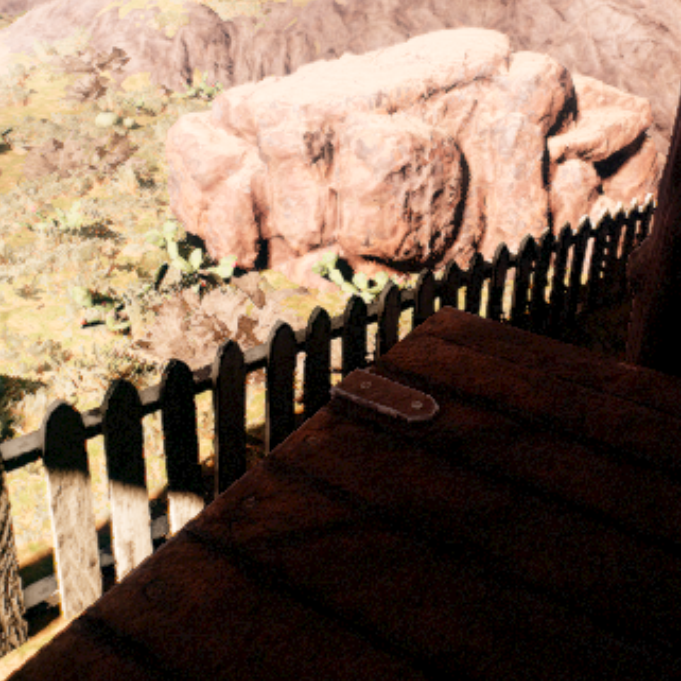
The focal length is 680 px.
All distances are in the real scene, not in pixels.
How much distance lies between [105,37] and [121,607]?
1470cm

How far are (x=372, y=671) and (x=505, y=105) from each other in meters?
6.06

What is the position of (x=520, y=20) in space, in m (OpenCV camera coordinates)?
(3.42, -6.08, 11.74)

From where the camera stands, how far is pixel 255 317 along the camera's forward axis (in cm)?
520

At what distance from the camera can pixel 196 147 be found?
609 cm

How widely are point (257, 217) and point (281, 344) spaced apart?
2.79 m

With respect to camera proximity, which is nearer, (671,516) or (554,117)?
(671,516)

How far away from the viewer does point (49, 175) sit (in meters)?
8.17

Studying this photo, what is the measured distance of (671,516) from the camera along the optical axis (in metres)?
1.19

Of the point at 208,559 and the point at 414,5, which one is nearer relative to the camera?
the point at 208,559

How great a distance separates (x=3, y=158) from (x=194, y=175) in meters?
4.42

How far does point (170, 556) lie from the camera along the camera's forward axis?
3.73 ft

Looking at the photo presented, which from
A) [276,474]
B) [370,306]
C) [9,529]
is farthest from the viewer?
[370,306]

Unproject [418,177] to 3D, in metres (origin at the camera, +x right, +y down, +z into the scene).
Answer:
(0.67, -1.39, 5.55)

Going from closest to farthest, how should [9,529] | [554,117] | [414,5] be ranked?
[9,529], [554,117], [414,5]

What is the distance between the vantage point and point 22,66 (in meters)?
12.9

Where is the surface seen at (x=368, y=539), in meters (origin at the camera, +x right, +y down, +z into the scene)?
(0.05, 0.30, 1.16)

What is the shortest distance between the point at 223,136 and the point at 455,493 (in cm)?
560

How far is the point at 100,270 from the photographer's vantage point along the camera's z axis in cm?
601

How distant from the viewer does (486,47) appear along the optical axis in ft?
20.5

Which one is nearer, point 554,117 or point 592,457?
point 592,457

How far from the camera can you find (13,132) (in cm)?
990

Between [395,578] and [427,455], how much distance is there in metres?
0.28
